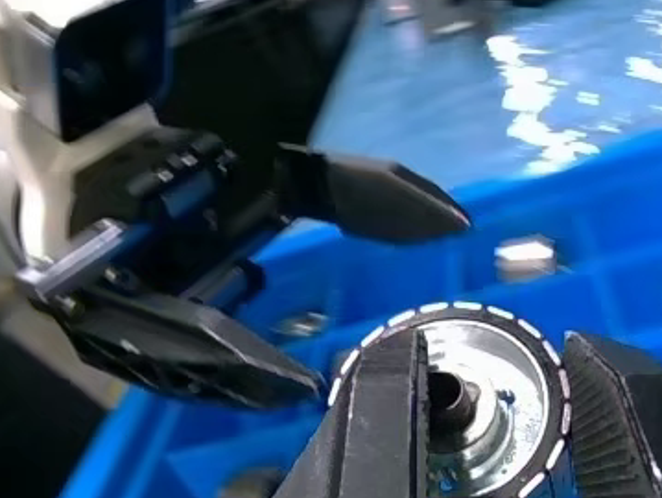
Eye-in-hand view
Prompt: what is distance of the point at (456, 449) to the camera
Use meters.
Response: ~0.094 m

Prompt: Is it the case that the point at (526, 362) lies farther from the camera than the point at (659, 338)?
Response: nope

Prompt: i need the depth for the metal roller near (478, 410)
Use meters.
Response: ~0.095 m

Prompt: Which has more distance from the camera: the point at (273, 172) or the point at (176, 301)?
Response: the point at (273, 172)

